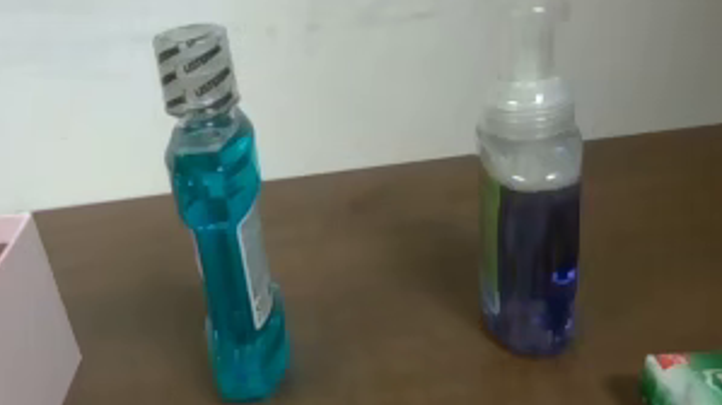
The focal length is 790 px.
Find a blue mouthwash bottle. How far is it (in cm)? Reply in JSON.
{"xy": [213, 157], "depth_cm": 32.7}
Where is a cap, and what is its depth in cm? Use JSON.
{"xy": [191, 47], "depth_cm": 32.1}
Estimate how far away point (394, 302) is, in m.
0.453
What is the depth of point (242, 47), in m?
0.574
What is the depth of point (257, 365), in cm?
37.7
